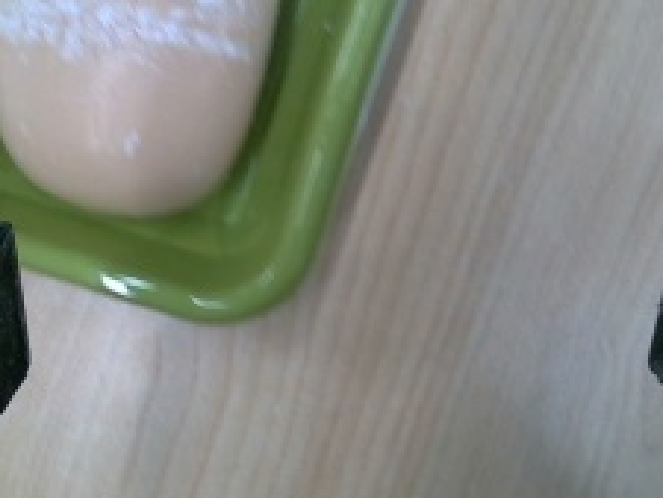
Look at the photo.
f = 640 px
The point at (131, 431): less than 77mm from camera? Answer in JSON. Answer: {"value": false}
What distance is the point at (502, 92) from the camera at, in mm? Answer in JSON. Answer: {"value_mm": 155}
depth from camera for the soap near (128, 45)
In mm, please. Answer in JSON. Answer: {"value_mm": 122}
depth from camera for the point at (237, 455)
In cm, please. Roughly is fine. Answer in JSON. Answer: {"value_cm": 17}
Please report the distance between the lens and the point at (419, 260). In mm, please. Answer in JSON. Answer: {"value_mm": 161}
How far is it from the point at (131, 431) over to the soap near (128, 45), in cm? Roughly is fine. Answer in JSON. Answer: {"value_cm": 10}
